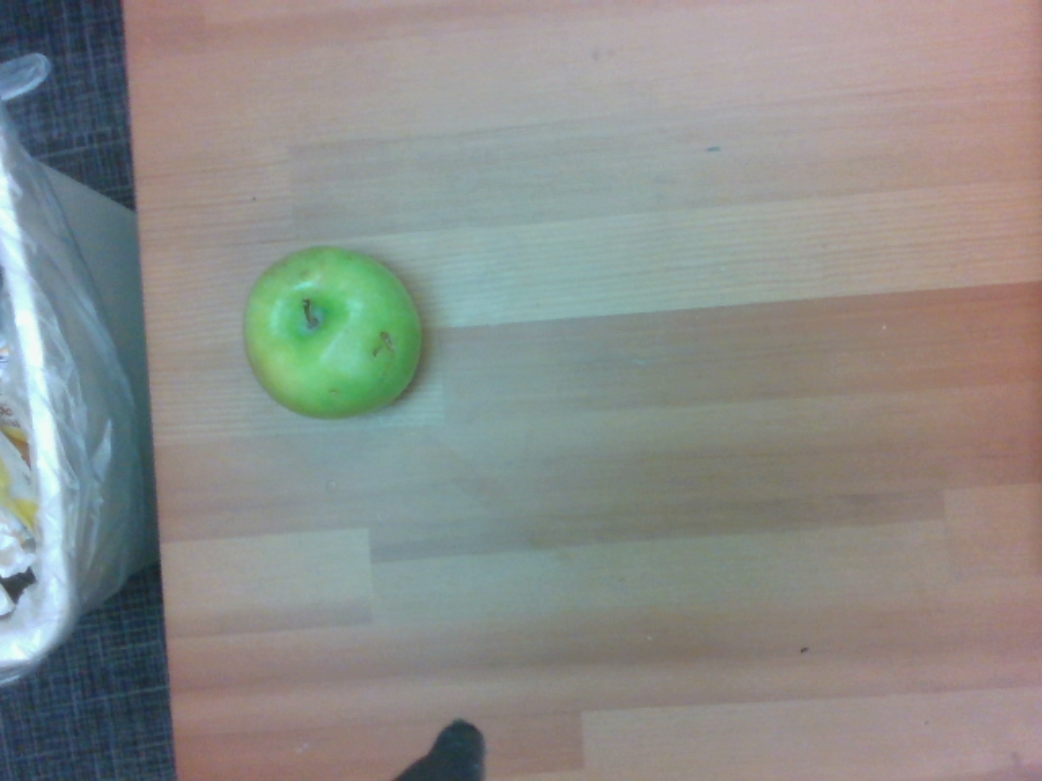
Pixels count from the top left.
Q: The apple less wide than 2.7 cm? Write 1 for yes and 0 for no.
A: 0
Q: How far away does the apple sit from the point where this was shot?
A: 36.1 cm
